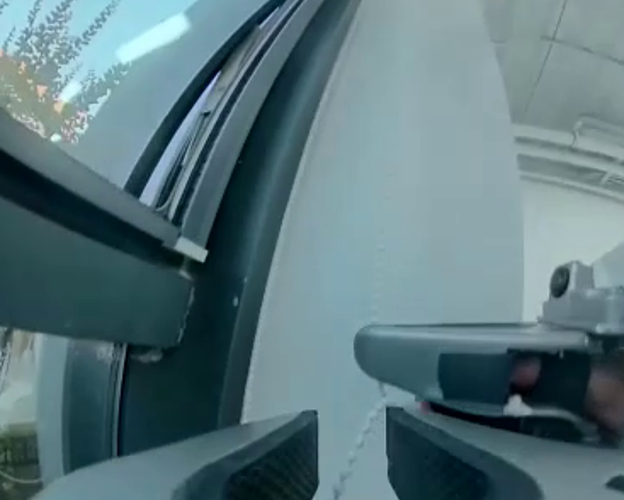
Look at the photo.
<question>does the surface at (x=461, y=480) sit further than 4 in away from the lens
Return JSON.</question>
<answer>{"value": false}</answer>
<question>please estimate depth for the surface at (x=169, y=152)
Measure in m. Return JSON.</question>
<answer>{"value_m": 0.309}</answer>
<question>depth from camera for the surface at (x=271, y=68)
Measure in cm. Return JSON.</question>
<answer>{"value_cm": 27.2}</answer>
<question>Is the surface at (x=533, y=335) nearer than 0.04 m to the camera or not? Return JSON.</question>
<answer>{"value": false}</answer>
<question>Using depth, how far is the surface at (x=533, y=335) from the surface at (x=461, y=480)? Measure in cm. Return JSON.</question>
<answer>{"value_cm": 5.5}</answer>
